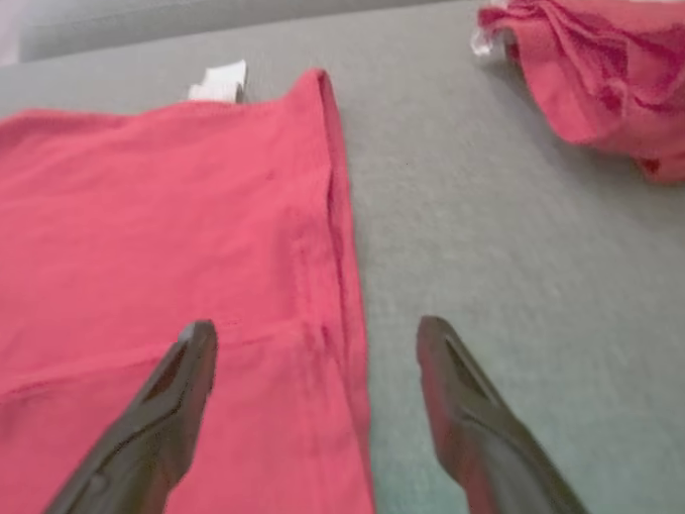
The point at (243, 87) sits 11.4 inches from the camera.
The point at (207, 93) sits 10.8 inches from the camera.
Between the point at (643, 43) and the point at (442, 163), the object deeper in the scene is the point at (442, 163).
The point at (678, 107) lies at roughly 7.6 inches from the camera.
